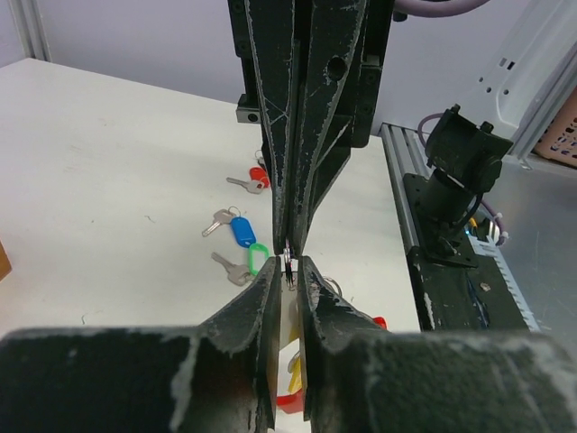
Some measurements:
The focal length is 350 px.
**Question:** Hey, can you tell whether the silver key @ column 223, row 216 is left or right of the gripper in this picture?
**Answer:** Left

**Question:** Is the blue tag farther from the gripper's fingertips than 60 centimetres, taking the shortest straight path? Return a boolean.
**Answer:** False

